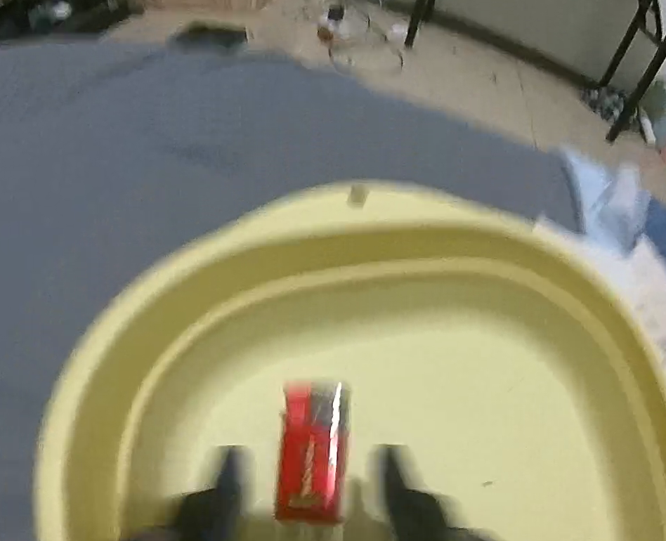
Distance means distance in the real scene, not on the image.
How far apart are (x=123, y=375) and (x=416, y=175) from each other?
170 mm

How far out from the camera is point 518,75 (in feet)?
4.490

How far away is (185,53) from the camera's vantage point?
0.265 m

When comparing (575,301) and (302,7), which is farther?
(302,7)

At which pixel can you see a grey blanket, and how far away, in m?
[101, 168], 0.193 m

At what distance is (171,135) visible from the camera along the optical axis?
21.2cm

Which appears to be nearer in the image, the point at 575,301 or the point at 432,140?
the point at 575,301

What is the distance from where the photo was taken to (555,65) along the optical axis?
1467 millimetres

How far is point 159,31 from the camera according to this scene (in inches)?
46.03

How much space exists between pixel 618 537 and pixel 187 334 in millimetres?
195

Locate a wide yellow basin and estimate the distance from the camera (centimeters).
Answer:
[452,224], 16.7 centimeters

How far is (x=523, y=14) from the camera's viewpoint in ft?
4.515

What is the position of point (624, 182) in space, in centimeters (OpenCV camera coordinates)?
(20.2, -7.1, 24.7)

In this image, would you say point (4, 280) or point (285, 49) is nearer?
point (4, 280)

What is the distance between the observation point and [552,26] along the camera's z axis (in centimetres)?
136.3

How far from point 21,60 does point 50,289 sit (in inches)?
9.71

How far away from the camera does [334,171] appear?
0.699ft

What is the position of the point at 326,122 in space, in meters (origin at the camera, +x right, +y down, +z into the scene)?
(-0.003, -0.085, 0.238)

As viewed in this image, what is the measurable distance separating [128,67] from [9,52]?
15.0cm
